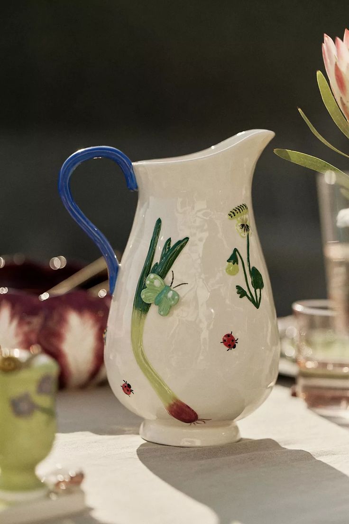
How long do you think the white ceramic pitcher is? Approx. 23.4 centimetres
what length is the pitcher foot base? Approx. 8.3 centimetres
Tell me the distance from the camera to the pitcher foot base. Approx. 80.4 centimetres
